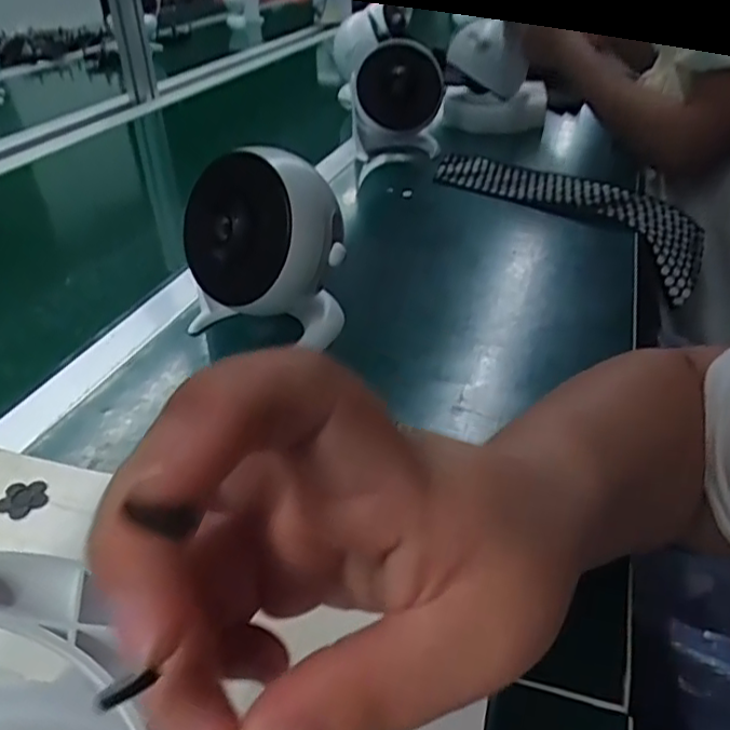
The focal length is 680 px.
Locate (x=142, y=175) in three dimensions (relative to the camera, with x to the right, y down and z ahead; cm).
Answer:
(-44.4, -37.8, 136.1)

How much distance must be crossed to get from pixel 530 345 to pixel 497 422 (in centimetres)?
9.5

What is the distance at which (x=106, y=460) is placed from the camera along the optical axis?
409 millimetres

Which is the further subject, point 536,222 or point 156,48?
point 156,48

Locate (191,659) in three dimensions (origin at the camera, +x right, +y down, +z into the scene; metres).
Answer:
(-0.033, 0.056, 0.130)

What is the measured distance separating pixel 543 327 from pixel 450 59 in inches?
27.40

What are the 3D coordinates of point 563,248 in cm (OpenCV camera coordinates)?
(18.4, -10.8, 63.3)

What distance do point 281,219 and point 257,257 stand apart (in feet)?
0.10

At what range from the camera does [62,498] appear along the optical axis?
0.38 m

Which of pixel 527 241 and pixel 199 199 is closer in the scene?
pixel 199 199

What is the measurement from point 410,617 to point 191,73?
2702mm

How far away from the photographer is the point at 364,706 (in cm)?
12.8

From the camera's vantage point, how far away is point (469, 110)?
1026 mm

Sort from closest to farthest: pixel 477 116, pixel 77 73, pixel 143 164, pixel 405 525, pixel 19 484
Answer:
1. pixel 405 525
2. pixel 19 484
3. pixel 477 116
4. pixel 143 164
5. pixel 77 73

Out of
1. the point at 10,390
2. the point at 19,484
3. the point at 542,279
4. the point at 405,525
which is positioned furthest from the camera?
the point at 542,279

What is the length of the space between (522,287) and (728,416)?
1.013 feet

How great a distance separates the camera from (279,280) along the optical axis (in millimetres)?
463

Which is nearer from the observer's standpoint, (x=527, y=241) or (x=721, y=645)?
(x=721, y=645)

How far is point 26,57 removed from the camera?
1658mm

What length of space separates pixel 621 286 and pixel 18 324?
48.8 cm

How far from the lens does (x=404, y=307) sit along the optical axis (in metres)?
0.55

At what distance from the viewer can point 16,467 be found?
1.304ft

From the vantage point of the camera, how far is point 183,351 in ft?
1.69
